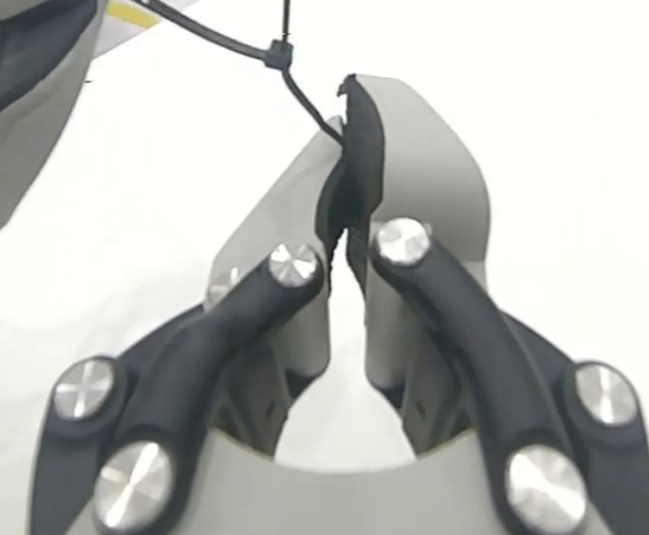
### Depth to the surface at (x=438, y=64), please. [cm]
approx. 35.3 centimetres

### I want to know how far the surface at (x=6, y=285) is from the camera. [cm]
approx. 33.0 centimetres

### Of the surface at (x=255, y=281) and the surface at (x=559, y=193), which lies nearer to the camera?
the surface at (x=255, y=281)

### closer to camera: the surface at (x=634, y=229) or the surface at (x=305, y=220)?
the surface at (x=305, y=220)

### Tell me the distance from the viewpoint to the surface at (x=465, y=74). [cm]
approx. 33.9 centimetres

